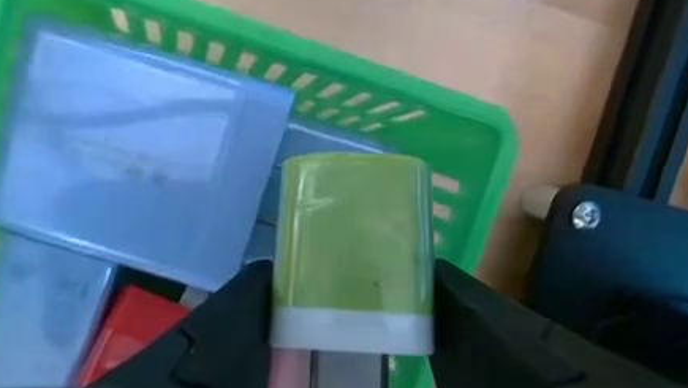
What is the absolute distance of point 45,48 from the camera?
0.094 m

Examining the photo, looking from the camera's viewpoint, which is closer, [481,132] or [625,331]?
[481,132]

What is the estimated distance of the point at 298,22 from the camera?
0.520 feet

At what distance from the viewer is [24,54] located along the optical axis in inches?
3.68

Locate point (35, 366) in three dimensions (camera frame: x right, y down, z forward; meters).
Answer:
(-0.068, 0.038, 0.107)

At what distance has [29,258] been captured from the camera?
10.2 cm

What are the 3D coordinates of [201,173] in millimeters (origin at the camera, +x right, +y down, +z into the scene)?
(-29, -4, 102)

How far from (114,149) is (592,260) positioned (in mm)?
148

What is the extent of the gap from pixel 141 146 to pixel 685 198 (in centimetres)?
20.3

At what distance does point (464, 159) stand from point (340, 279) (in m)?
0.054

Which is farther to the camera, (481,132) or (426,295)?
(481,132)

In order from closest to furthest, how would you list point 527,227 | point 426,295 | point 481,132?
point 426,295
point 481,132
point 527,227

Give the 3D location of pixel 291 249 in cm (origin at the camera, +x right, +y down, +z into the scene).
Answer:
(-0.9, 0.9, 8.8)

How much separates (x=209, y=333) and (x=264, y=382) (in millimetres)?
23

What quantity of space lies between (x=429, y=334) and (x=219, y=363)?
0.038 meters

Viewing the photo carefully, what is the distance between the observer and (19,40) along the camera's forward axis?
93 millimetres

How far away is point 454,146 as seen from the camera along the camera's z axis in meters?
0.125

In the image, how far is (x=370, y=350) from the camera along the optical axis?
8.2 centimetres

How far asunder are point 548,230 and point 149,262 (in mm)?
125

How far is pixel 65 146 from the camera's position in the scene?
9.6cm

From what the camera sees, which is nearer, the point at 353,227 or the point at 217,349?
the point at 217,349

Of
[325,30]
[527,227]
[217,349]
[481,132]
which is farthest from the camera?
[527,227]

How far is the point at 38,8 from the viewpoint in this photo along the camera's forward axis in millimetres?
93
